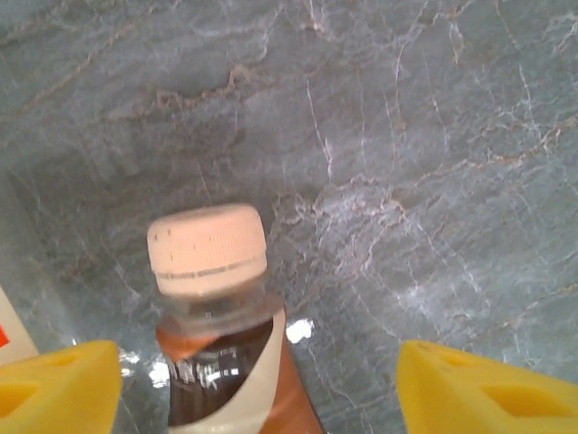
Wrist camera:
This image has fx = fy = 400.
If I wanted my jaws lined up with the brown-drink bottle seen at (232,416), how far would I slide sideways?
Left by 0.6 centimetres
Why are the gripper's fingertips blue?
They are yellow, not blue.
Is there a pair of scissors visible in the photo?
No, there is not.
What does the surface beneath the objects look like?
Grey, veined, marble-like stone
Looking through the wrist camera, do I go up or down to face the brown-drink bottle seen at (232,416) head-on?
Down
